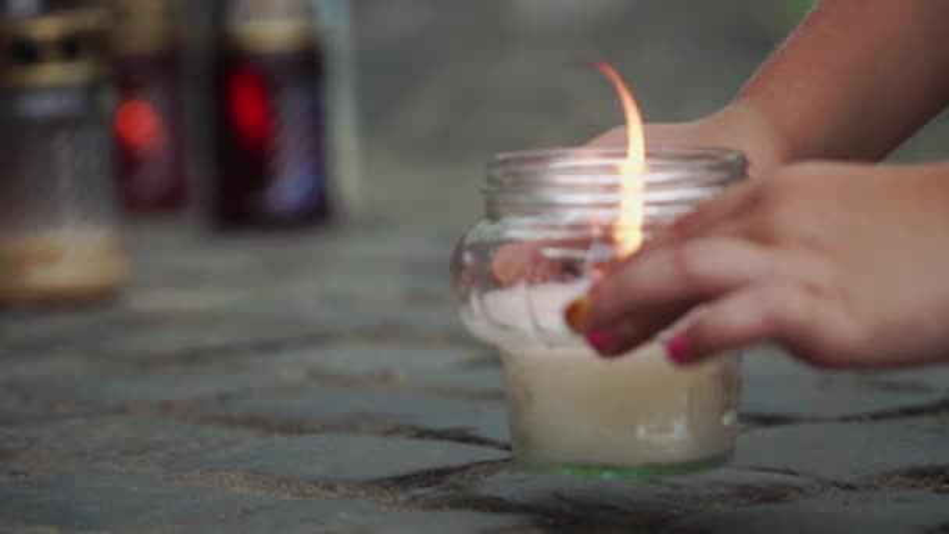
Seen from the camera, the spot at pixel (771,264) lies at a depth of 0.647 meters.
The distance between the lens and the green base of jar at pixel (632,470) is 0.756 meters.
distance from the jar lip at pixel (618,158) to the candle in glass jar at pixel (603,392) is roughly 0.061 meters
Measured from the camera, the stone paving slab at pixel (342,456) is 0.854 meters away.
